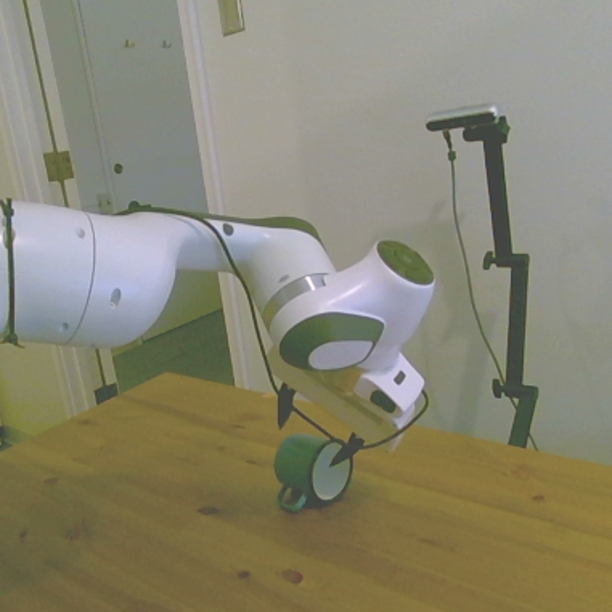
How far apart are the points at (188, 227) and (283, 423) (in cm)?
38.0
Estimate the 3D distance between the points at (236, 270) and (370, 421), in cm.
25.1
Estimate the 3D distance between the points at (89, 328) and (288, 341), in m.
0.213
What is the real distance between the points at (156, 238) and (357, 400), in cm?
36.2
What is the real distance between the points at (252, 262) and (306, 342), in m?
0.114
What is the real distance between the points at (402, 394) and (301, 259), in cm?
20.2
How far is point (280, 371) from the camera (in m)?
0.820
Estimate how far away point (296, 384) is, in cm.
81.4
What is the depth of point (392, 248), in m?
0.649
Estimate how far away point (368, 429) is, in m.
0.776
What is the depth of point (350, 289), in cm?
62.5
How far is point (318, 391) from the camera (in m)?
0.795
